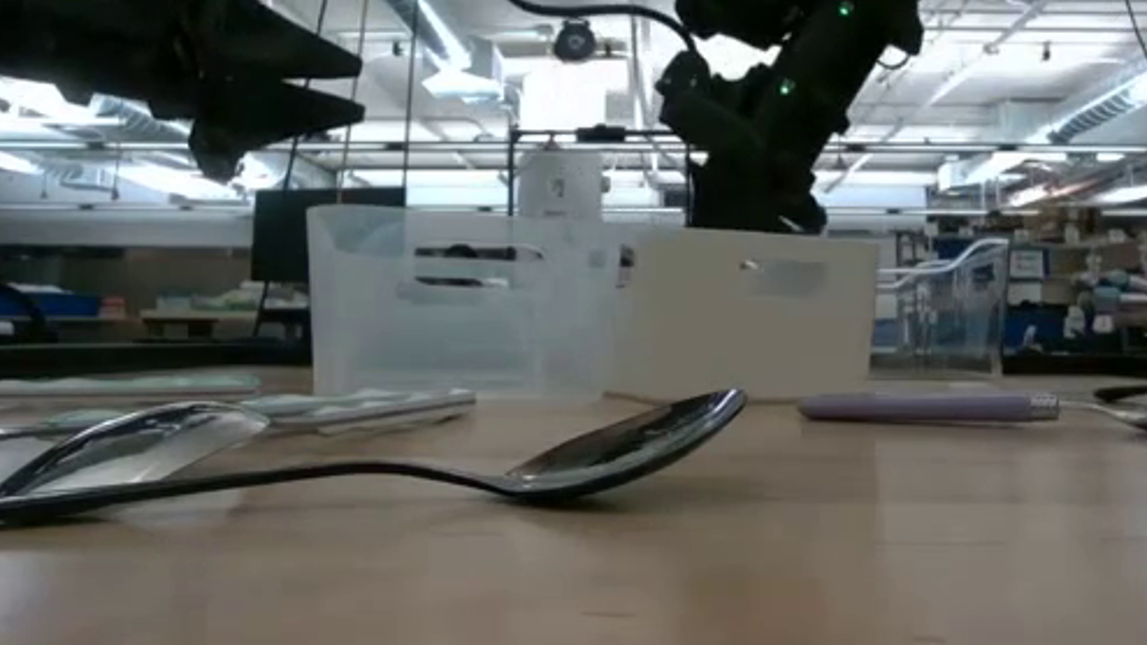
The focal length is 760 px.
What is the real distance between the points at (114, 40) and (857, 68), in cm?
40.4
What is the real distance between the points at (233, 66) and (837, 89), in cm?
33.3
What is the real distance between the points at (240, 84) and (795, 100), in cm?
33.0
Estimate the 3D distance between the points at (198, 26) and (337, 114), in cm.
9.9
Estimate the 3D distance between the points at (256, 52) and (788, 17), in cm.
31.4
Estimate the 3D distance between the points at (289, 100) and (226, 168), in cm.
6.2
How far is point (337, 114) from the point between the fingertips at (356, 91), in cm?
2.5
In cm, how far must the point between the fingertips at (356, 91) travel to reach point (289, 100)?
4.6
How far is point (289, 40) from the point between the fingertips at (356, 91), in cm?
4.8
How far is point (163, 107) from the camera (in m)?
0.408
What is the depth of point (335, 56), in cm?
40.8
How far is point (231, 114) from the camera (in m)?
0.438
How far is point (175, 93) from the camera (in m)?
0.421
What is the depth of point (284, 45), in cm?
39.4
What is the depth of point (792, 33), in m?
0.474
